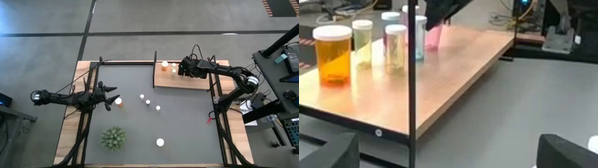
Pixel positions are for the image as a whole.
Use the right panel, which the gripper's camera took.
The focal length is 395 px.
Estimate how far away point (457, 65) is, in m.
0.543
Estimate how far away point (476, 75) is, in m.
0.525
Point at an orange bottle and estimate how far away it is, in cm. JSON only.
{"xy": [334, 51], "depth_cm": 47.8}
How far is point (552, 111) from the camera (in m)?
0.530
